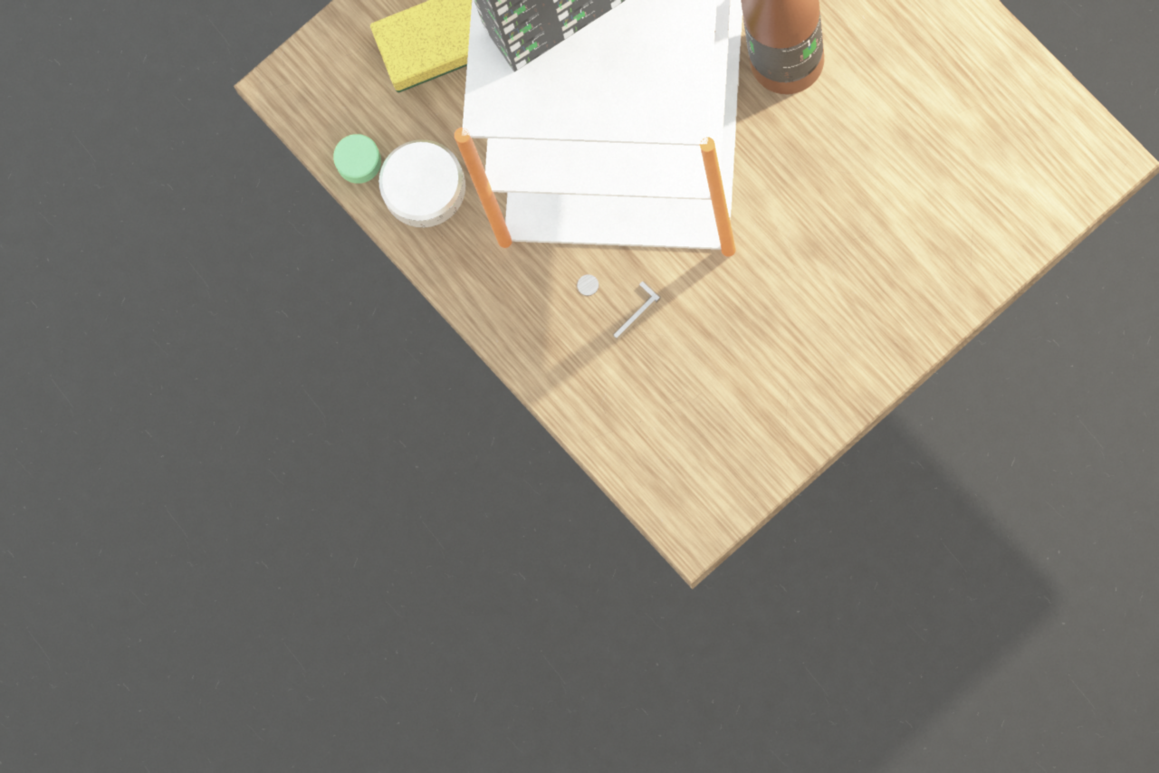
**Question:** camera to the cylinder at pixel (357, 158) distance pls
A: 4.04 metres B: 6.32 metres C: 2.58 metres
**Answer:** A

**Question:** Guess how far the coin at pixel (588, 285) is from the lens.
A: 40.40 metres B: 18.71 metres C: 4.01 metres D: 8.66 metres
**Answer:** C

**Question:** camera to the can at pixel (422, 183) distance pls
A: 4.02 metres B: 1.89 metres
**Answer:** A

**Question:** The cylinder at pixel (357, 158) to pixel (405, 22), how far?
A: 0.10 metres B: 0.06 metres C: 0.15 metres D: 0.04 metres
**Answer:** C

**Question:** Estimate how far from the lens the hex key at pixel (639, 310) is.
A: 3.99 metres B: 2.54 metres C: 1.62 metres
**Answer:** A

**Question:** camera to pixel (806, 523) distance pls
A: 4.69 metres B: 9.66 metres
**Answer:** A

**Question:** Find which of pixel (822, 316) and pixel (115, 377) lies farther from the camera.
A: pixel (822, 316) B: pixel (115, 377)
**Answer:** B

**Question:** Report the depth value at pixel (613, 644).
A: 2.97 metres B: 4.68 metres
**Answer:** B

